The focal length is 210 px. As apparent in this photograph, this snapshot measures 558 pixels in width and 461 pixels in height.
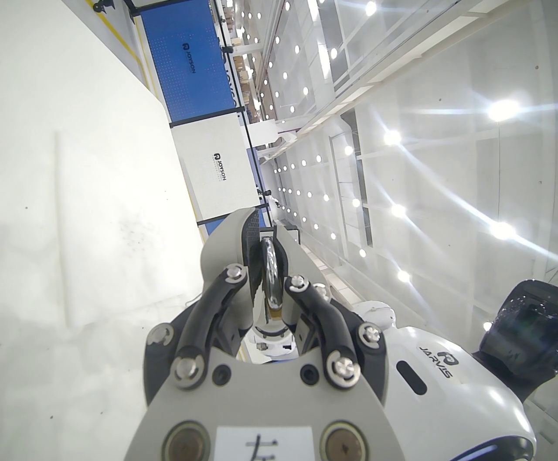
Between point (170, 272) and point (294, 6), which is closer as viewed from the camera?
point (170, 272)

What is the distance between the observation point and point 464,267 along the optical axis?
11.187ft

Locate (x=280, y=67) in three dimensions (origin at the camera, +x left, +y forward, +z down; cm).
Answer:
(-27.6, 612.9, -492.1)

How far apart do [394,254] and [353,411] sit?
17.820 feet

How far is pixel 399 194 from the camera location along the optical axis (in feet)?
13.745

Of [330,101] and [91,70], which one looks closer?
[91,70]

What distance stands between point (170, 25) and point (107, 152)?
12.423 feet

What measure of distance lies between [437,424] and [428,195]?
4342 mm

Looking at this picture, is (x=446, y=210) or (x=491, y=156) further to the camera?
(x=446, y=210)

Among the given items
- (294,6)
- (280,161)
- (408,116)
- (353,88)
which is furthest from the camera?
(280,161)

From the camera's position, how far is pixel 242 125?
3.149 m

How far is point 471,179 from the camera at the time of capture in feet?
9.816

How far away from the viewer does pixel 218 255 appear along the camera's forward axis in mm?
103

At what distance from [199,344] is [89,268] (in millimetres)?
221

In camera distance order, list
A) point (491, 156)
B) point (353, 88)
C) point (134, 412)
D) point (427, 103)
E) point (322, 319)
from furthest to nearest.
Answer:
point (353, 88), point (427, 103), point (491, 156), point (134, 412), point (322, 319)

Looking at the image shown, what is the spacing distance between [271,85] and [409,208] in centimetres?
571.4

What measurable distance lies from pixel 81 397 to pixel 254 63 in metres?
8.155

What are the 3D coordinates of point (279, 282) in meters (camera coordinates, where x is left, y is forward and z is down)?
(-0.004, 0.108, 0.027)

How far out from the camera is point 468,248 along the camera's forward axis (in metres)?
3.279

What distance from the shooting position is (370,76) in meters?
3.539

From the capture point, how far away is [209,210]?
3.307 m

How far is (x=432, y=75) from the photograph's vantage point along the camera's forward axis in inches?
118.88

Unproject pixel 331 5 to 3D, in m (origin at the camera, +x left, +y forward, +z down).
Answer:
(-1.220, 3.855, -4.522)
